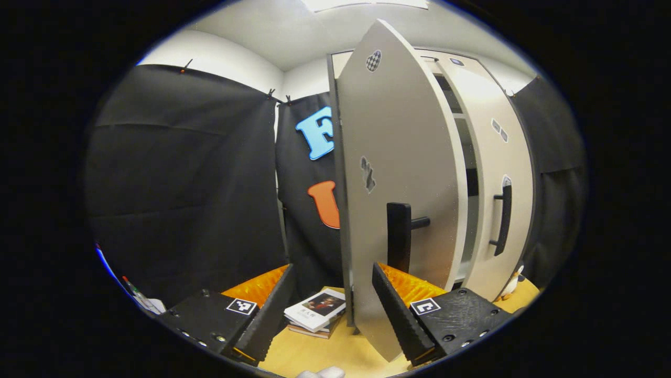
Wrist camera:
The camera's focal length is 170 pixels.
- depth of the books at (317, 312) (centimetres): 46.0
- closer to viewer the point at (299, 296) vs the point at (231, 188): point at (231, 188)
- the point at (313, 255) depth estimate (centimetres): 96.0
